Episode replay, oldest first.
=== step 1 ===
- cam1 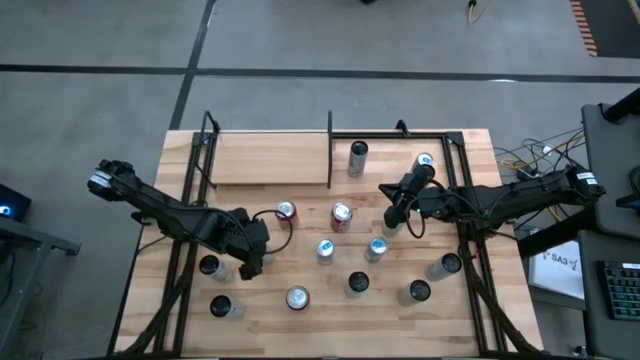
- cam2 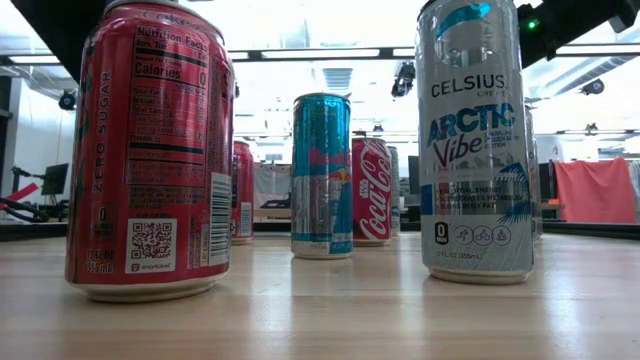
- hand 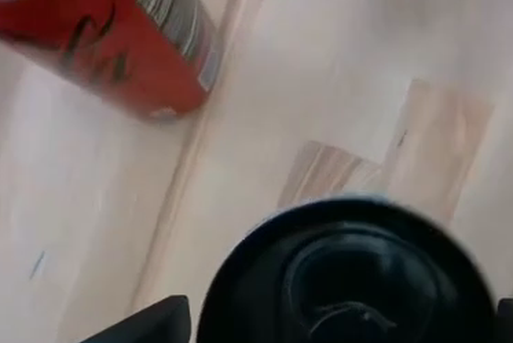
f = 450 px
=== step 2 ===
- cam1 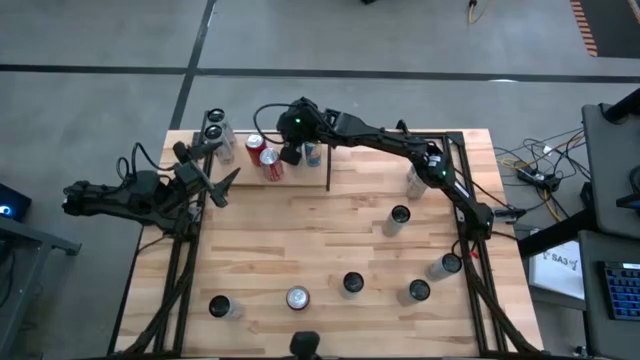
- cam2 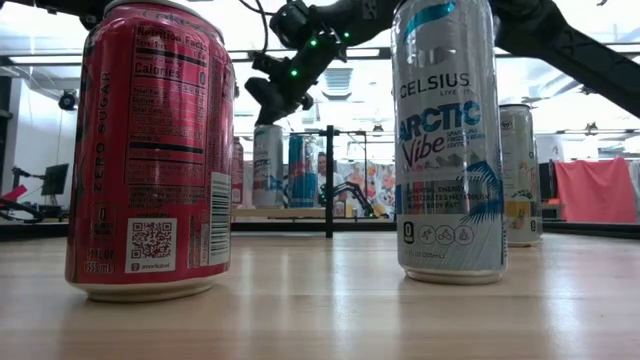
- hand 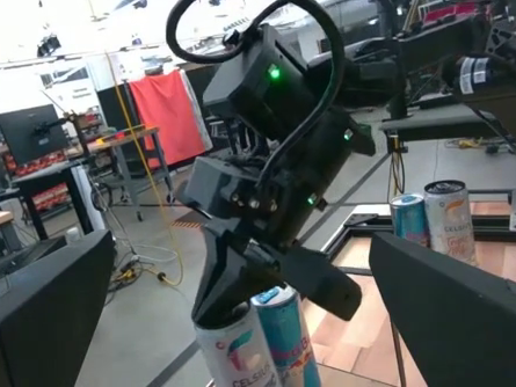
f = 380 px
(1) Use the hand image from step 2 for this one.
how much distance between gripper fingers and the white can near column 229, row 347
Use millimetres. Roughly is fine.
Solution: 238 mm.
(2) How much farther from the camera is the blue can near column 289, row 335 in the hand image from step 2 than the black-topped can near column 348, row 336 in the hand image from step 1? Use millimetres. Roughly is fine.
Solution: 260 mm.
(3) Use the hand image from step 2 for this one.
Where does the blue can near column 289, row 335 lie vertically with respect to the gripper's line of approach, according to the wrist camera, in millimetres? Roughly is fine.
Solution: 205 mm down.
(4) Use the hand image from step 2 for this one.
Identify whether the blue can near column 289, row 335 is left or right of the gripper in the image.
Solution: Right.
